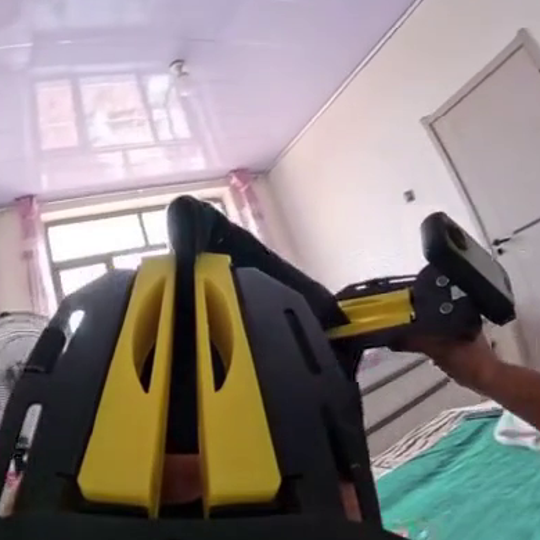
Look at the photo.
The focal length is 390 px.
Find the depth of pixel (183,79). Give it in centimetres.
Pixel (183,79) sits about 285.0 cm away.
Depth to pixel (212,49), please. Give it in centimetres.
I'd say 266.6 cm.
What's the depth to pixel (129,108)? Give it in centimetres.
Looks like 291.2 cm.
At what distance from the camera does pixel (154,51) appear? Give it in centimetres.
About 247.2 cm.
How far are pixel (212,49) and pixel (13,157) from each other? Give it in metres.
Straight line: 1.965 m.
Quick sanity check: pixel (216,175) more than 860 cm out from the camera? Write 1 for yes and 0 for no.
0
